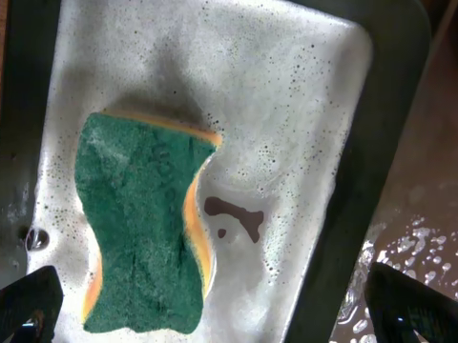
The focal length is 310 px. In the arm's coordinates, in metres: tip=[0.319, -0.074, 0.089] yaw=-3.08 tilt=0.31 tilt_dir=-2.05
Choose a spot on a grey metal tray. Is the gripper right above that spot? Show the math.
Grey metal tray: pixel (301, 29)
Going straight down, the gripper lands at: (193, 212)
Offset right in the picture ≈ 0.065 m
Offset up in the picture ≈ 0.099 m
Picture right, in the arm's axes = (cos(yaw), sin(yaw)) = (cos(-3.08), sin(-3.08)) = (-0.998, -0.062)
Picture up, in the arm's axes = (-sin(yaw), cos(yaw)) = (0.062, -0.998)
Move = offset right * picture right + offset up * picture up = 0.065 * (-0.998, -0.062) + 0.099 * (0.062, -0.998) = (-0.059, -0.103) m
Target = tip + move = (0.319, -0.074) + (-0.059, -0.103) = (0.260, -0.177) m
Distance to move = sqrt((-0.059)^2 + (-0.103)^2) = 0.119 m
Lined up (within 0.02 m)? 0.119 >= 0.02, so no
